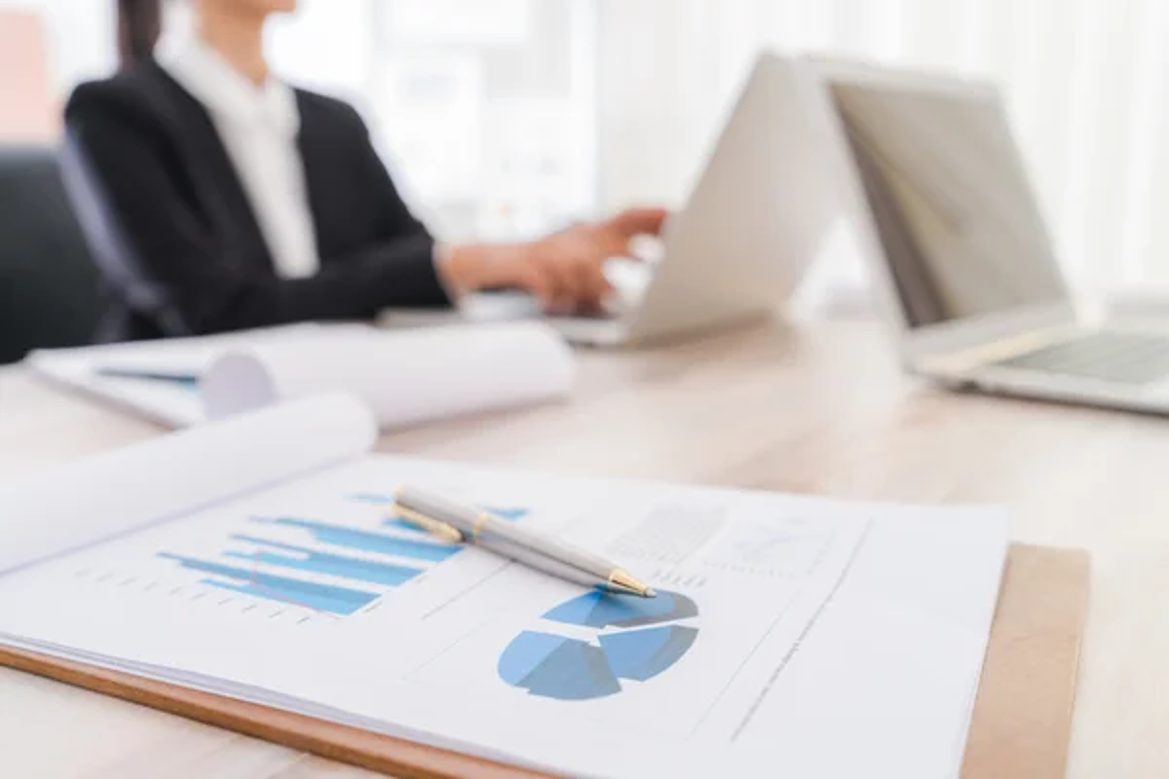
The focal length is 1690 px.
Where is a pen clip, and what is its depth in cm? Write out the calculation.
Position in the image: (429, 524)
Opposite edges: (394, 507), (464, 540)
Size in the image = √((464 − 394)² + (540 − 507)²) = 77 px
Physical size ≈ 3.3 cm
Distance = focal length × physical size / size in the image = 1690 × 3.3 / 77 = 72.4 cm
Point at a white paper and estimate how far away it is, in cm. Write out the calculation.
Position in the image: (400, 370)
Opposite edges: (205, 378), (571, 363)
Size in the image = √((571 − 205)² + (378 − 363)²) = 366 px
Physical size ≈ 21.0 cm
Distance = focal length × physical size / size in the image = 1690 × 21.0 / 366 = 97.0 cm
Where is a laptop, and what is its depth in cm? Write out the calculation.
Position in the image: (714, 230)
Opposite edges: (386, 324), (819, 148)
Size in the image = √((819 − 386)² + (324 − 148)²) = 467 px
Physical size ≈ 34.5 cm
Distance = focal length × physical size / size in the image = 1690 × 34.5 / 467 = 124.9 cm
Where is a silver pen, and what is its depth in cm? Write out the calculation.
Position in the image: (513, 542)
Opposite edges: (394, 495), (655, 594)
Size in the image = √((655 − 394)² + (594 − 495)²) = 279 px
Physical size ≈ 11.6 cm
Distance = focal length × physical size / size in the image = 1690 × 11.6 / 279 = 70.3 cm
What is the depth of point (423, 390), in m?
0.96
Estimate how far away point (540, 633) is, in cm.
63.4
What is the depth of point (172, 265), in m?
1.38
